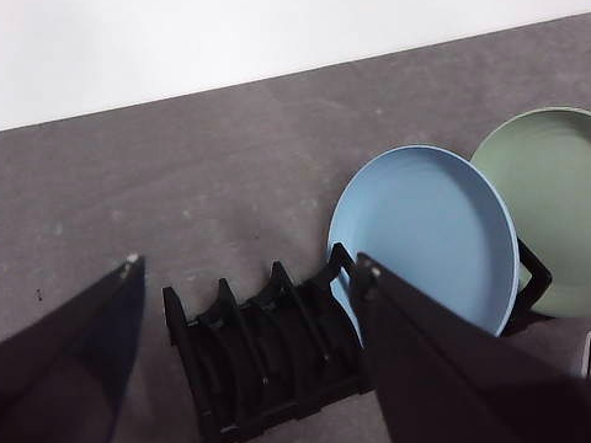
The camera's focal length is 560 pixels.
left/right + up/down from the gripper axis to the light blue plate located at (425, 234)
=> Right 162 mm, down 173 mm
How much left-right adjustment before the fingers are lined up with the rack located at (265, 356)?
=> Right 14 mm
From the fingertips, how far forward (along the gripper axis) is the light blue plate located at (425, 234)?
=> 346 mm
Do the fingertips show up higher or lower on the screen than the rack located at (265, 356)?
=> Higher
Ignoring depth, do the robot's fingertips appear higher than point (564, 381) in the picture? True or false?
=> True
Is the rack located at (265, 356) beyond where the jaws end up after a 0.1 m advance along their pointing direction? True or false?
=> True
